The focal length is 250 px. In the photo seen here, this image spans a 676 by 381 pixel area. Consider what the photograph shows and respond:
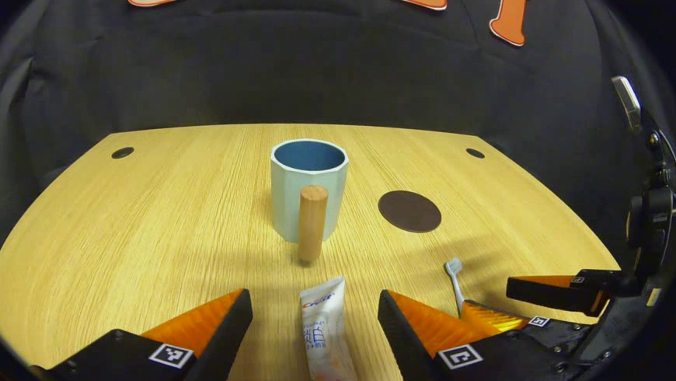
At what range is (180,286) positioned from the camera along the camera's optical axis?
0.180 m

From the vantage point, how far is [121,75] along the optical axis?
0.392m

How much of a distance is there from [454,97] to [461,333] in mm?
710

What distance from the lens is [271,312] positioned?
0.183m

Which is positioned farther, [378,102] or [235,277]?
[378,102]

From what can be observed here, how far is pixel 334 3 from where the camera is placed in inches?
15.69

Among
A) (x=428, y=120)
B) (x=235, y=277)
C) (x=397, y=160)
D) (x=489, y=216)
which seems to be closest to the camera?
(x=235, y=277)

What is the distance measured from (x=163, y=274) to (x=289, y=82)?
0.524 meters

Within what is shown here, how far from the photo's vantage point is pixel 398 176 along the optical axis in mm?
410

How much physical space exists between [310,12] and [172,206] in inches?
20.19

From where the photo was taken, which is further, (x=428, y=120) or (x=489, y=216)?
(x=428, y=120)

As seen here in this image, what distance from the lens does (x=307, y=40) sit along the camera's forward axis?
1.513ft

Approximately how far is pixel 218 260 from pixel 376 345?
0.570 ft

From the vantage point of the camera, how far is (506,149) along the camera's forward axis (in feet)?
2.602

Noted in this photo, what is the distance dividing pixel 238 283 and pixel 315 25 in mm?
566

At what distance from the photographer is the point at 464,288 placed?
228 mm

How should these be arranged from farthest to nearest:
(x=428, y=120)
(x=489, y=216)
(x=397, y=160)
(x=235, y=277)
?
(x=428, y=120) > (x=397, y=160) > (x=489, y=216) > (x=235, y=277)

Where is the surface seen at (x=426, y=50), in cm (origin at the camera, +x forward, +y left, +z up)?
(50.8, -23.6, 39.5)

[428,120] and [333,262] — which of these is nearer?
[333,262]

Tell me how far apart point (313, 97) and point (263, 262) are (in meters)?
0.488

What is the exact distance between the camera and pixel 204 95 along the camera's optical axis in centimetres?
51.1

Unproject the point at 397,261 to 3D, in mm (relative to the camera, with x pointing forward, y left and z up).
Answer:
(251, -65, -86)

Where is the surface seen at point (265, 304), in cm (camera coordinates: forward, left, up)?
(18.9, 6.1, -11.3)
